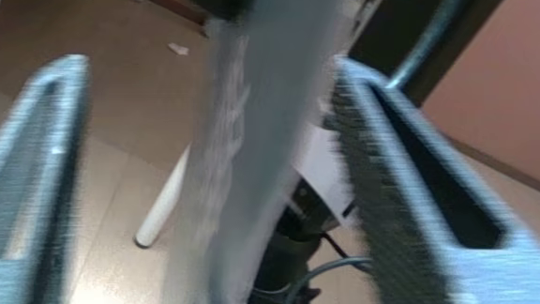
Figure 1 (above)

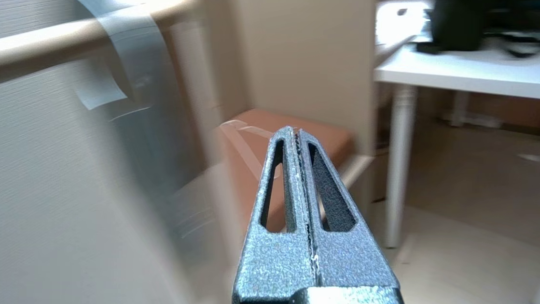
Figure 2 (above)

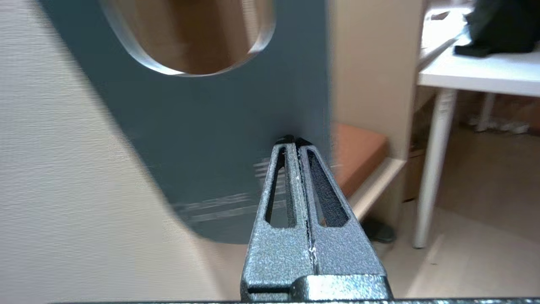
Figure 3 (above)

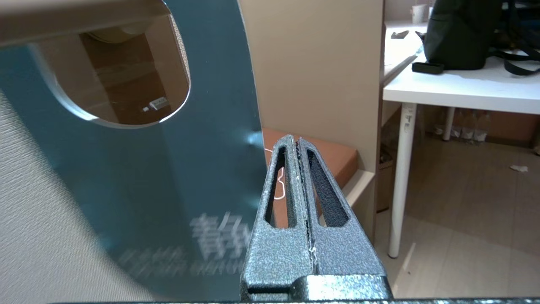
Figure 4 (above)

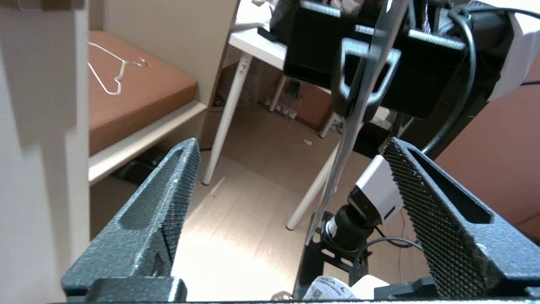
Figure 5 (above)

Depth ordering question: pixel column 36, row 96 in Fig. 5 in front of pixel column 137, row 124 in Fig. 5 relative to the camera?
yes
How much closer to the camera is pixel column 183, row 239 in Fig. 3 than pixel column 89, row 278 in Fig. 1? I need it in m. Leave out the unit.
0.99
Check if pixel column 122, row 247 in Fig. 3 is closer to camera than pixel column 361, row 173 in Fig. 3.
yes
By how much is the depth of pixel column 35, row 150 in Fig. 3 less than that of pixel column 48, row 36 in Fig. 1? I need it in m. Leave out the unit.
1.53
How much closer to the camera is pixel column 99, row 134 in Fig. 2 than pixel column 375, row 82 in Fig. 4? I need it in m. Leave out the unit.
0.53
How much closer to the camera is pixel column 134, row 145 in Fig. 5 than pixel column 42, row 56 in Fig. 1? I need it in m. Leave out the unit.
0.81
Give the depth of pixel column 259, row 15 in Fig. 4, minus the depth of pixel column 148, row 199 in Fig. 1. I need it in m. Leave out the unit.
-0.55
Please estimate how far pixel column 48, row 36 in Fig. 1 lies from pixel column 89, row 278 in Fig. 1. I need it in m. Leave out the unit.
0.79
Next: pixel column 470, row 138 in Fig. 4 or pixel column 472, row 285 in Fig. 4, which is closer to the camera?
pixel column 472, row 285 in Fig. 4
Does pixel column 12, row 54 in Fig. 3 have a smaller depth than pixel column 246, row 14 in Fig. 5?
yes
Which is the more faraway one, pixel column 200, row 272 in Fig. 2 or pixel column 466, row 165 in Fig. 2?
pixel column 466, row 165 in Fig. 2
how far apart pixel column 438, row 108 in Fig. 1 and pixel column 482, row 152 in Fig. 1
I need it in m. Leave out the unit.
0.24
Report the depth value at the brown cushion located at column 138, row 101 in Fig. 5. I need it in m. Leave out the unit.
0.79
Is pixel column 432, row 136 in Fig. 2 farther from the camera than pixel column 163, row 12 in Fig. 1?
no
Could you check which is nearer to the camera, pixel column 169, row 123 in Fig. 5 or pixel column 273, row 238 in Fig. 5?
pixel column 169, row 123 in Fig. 5
